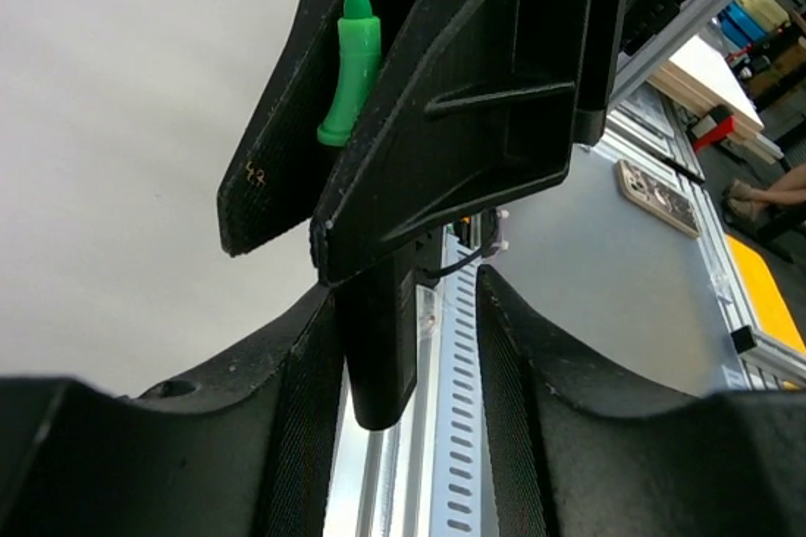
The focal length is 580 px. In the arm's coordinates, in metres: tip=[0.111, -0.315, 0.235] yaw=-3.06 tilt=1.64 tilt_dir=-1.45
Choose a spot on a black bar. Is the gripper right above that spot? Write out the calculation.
Black bar: pixel (376, 358)
Where the gripper would land: (407, 280)
Offset right in the image ≈ -0.007 m
Offset up in the image ≈ -0.024 m
Image right, in the arm's axes = (cos(yaw), sin(yaw)) = (cos(-3.06), sin(-3.06)) = (-0.997, -0.082)
Image up, in the arm's axes = (-sin(yaw), cos(yaw)) = (0.082, -0.997)
Move = offset right × image right + offset up × image up = -0.007 × (-0.997, -0.082) + (-0.024) × (0.082, -0.997) = (0.005, 0.025) m
New position = tip + move = (0.111, -0.315) + (0.005, 0.025) = (0.116, -0.290) m
Distance to move = √(0.005² + 0.025²) = 0.025 m
Lined up (within 0.02 m)? 0.025 ≥ 0.02, so no
